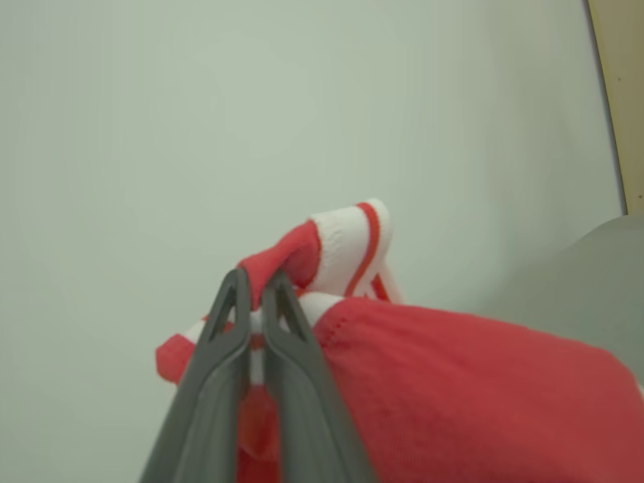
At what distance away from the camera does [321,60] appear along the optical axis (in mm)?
832

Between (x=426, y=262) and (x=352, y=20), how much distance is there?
0.567 m

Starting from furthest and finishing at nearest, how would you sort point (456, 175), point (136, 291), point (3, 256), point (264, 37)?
point (456, 175) > point (264, 37) > point (136, 291) > point (3, 256)

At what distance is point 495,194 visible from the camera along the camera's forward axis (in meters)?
1.134

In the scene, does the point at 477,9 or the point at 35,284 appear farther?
the point at 477,9

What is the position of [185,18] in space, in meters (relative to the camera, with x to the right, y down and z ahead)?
(-0.239, -0.395, 0.675)

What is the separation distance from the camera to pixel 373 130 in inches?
35.82

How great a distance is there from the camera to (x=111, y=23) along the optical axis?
607mm

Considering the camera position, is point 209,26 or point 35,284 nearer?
point 35,284

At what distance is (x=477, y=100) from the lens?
1110 mm

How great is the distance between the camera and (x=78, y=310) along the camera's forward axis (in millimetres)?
582

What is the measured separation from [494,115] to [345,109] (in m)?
0.499

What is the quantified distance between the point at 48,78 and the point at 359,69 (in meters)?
0.608

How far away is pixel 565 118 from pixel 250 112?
0.952 meters

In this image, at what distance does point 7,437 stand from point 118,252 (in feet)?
0.999

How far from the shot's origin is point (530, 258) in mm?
1209

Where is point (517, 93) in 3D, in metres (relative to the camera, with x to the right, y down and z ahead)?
(0.534, -0.407, 1.181)

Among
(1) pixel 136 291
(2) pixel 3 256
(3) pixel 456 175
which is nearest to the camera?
(2) pixel 3 256

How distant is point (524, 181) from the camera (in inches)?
47.46

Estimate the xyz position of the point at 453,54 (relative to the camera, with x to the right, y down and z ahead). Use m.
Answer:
(0.328, -0.472, 1.057)

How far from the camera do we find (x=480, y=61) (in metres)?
1.117

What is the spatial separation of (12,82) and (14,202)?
0.595 feet
